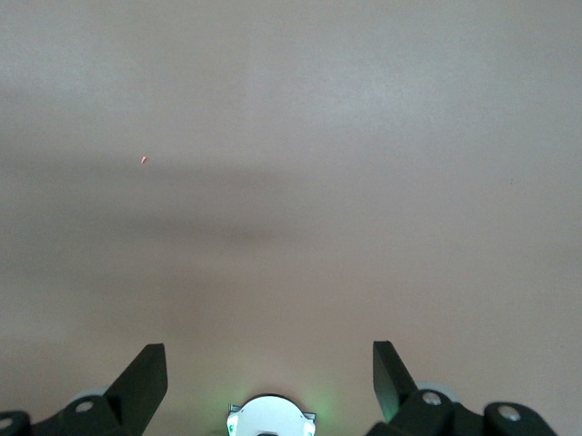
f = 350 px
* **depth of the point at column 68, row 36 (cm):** 57.8
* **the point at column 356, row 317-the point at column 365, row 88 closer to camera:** point at column 365, row 88
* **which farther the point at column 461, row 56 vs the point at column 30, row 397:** point at column 30, row 397
